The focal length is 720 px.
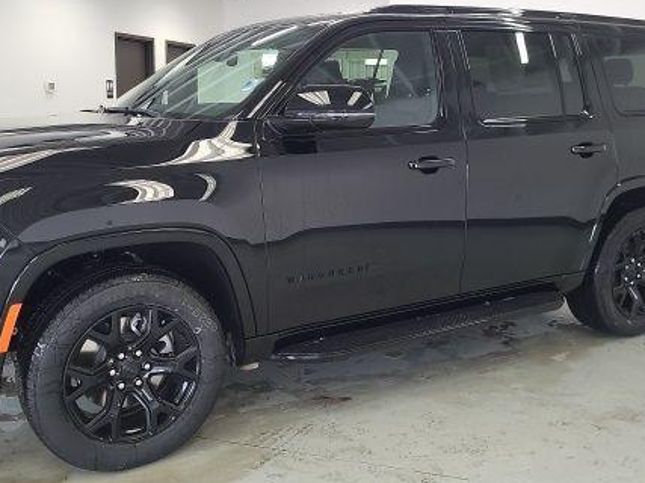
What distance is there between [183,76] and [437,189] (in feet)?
4.09

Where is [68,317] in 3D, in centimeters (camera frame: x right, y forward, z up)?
(-83, 233, -25)

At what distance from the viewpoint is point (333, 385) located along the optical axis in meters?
3.42

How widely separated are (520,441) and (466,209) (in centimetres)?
96

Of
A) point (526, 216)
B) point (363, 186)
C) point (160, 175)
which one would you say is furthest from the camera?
point (526, 216)

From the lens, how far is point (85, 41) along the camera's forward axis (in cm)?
843

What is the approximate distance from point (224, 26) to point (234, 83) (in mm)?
10604

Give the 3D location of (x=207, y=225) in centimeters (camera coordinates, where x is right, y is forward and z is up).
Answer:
(-40, 247, 6)

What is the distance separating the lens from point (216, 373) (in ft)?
8.80

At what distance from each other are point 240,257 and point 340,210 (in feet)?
1.48

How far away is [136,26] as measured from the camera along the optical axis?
972 centimetres

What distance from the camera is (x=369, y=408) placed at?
10.4ft

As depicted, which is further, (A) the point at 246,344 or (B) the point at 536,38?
(B) the point at 536,38

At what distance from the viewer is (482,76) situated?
3221 mm

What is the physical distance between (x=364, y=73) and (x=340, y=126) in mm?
444

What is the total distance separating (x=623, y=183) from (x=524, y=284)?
765mm

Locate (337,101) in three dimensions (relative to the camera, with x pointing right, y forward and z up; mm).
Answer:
(54, 2589, 504)

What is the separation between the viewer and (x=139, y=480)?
254 centimetres

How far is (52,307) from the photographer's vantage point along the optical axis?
2.34 m

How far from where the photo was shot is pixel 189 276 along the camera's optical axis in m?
2.66

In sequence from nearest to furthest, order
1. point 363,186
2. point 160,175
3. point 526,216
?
1. point 160,175
2. point 363,186
3. point 526,216

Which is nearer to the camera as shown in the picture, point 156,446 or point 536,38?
point 156,446
